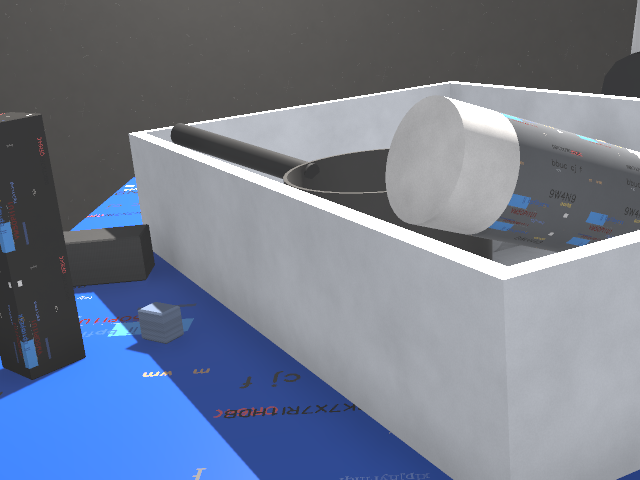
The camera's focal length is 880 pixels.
(1) hey which is further back, the block seen at column 160, row 322 or the spot at column 571, row 285
Solution: The block seen at column 160, row 322.
(2) hey which is further back, the box seen at column 33, row 257 or the spot at column 610, row 466
Solution: The box seen at column 33, row 257.
(3) hey which is further back, the spot at column 637, row 408 or the spot at column 554, row 83
Solution: The spot at column 554, row 83.
(4) hey which is further back, the spot at column 270, row 167 or the spot at column 71, row 55
Solution: The spot at column 71, row 55.
(5) What's the depth to the spot at column 613, row 244?
Solution: 40.5 cm.
(6) Estimate how far the block seen at column 160, row 322 lies from the box seen at column 33, row 257 in the physical scene.
Solution: 10.5 cm.
(7) Checking: how far is the spot at column 613, row 244 from the spot at column 554, row 83?
Solution: 314.3 cm.
(8) Next, the distance between the spot at column 270, row 167 and the spot at column 571, row 285.
Solution: 43.5 cm.
